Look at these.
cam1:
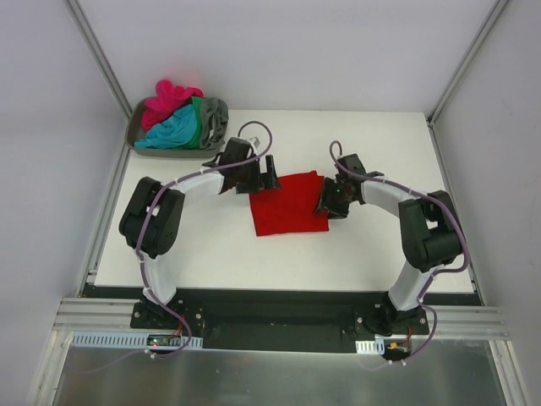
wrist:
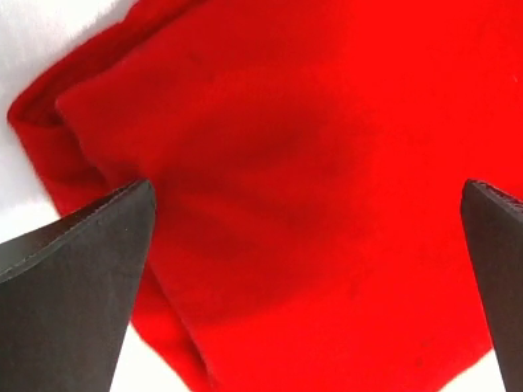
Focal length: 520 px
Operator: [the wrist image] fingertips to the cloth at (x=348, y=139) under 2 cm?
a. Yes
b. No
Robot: b. No
